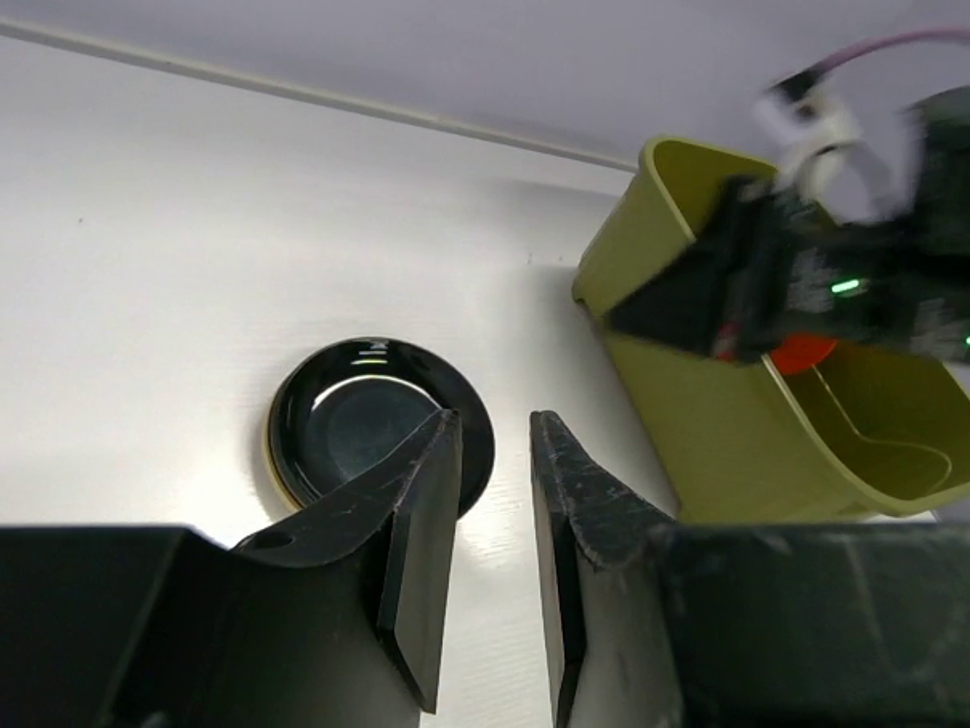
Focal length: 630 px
Operator: What's the left-right separation from the fingertips to the dark plate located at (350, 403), in m?
Robot: left 0.110 m
Operator: By how much should the gripper move forward to bring its tips level with the dark plate, in m?
Robot: 0.166 m
